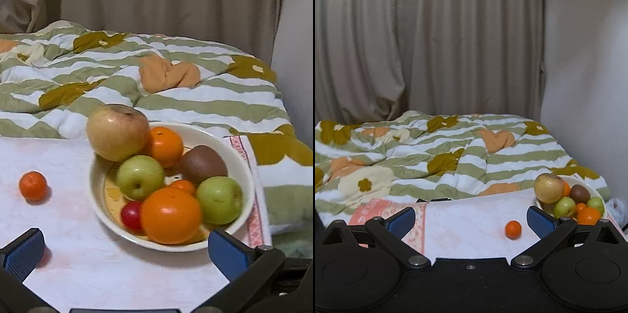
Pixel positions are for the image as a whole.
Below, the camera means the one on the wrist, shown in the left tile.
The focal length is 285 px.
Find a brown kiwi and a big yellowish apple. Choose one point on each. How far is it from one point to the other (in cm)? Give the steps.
Brown kiwi: at (206, 165), depth ≈ 33.3 cm
Big yellowish apple: at (118, 132), depth ≈ 31.3 cm
Offset in the image plane ≈ 11.1 cm
Depth offset = 33.3 - 31.3 = 2.0 cm
Straight-line distance = √(offset in the image plane² + depth offset²) = √(11.1² + 2.0²) = 11.3 cm
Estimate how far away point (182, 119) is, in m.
0.79
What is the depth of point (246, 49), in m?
1.35
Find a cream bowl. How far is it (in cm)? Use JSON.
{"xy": [244, 163], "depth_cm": 34.4}
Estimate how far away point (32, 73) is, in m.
0.94
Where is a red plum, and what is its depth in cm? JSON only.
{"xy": [132, 215], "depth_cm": 29.8}
